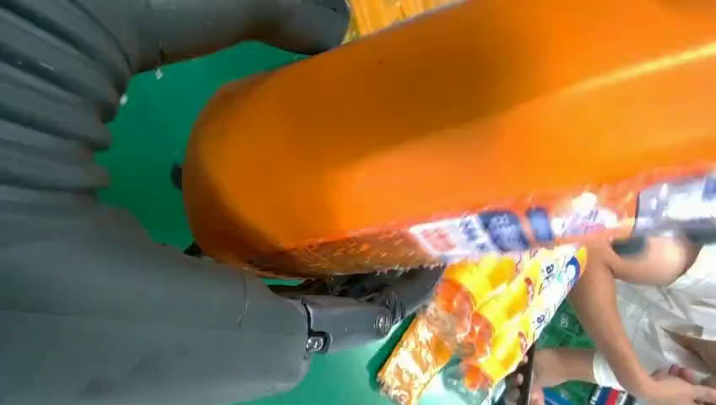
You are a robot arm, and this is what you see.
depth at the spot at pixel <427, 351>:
0.450 meters
